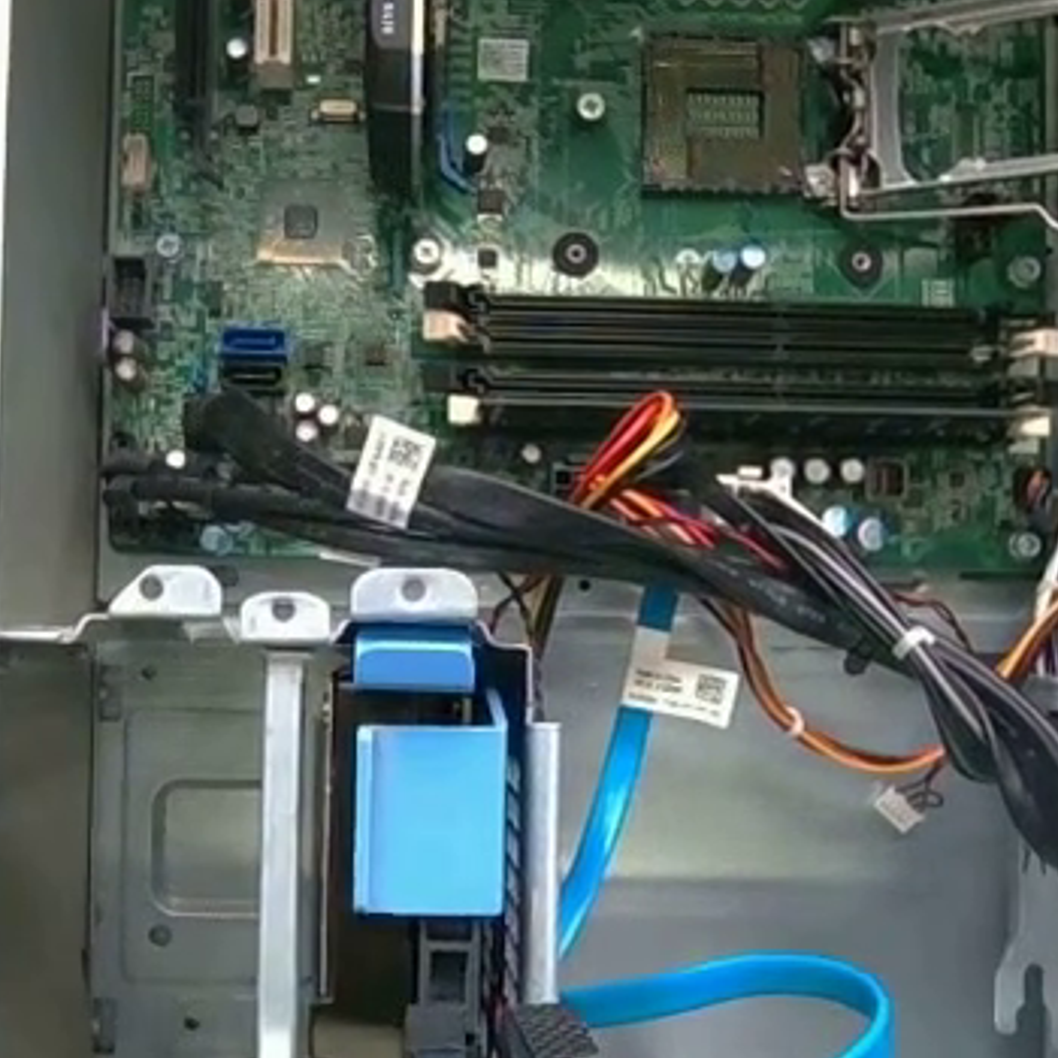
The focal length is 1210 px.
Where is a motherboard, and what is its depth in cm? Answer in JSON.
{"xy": [482, 140], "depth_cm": 30.3}
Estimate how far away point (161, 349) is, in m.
0.31
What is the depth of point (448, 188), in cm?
31.1
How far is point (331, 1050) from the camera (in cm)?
17.2
